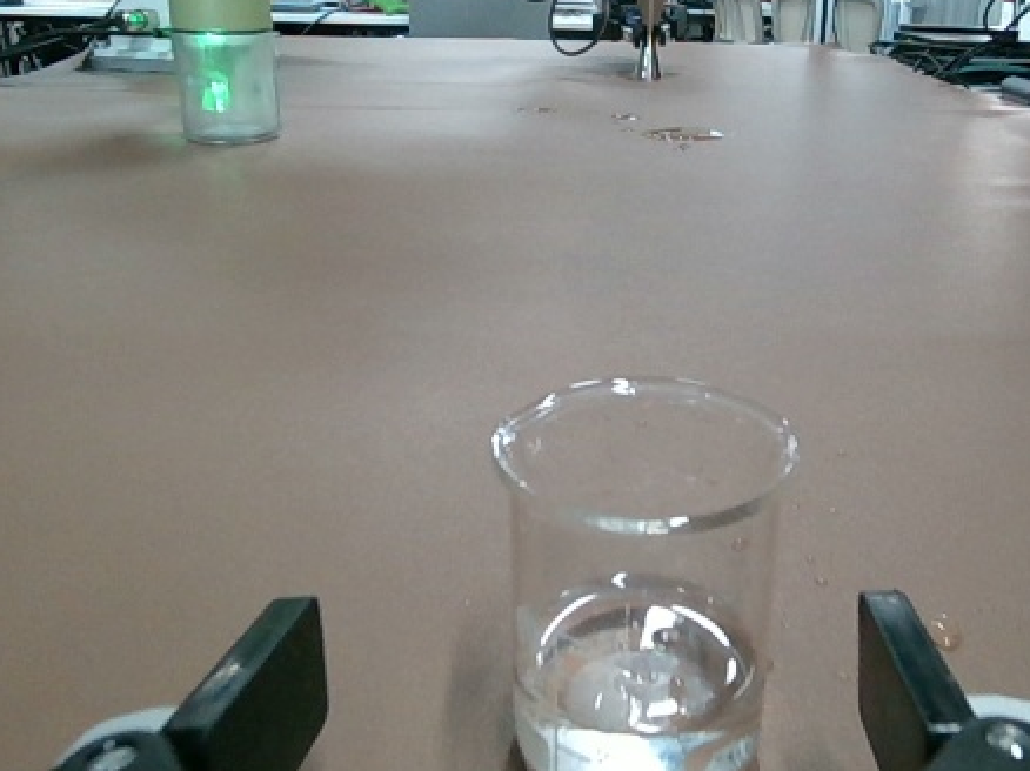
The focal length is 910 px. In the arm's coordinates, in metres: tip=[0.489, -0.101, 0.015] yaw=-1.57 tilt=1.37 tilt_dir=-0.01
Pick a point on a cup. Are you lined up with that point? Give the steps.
Cup: pixel (645, 483)
Spot straight below the gripper: (594, 605)
Error right in the picture ≈ 0.009 m
Error up in the picture ≈ 0.006 m
Picture right, in the arm's axes = (cos(yaw), sin(yaw)) = (cos(-1.57), sin(-1.57)) = (0.001, -1.000)
Picture up, in the arm's axes = (-sin(yaw), cos(yaw)) = (1.000, 0.001)
Move = error right * picture right + error up * picture up = 0.009 * (0.001, -1.000) + 0.006 * (1.000, 0.001) = (0.006, -0.009) m
Target = tip + move = (0.489, -0.101) + (0.006, -0.009) = (0.495, -0.110) m
Distance to move = sqrt(0.006^2 + (-0.009)^2) = 0.011 m
Lined up (within 0.02 m)? 0.011 < 0.02, so yes
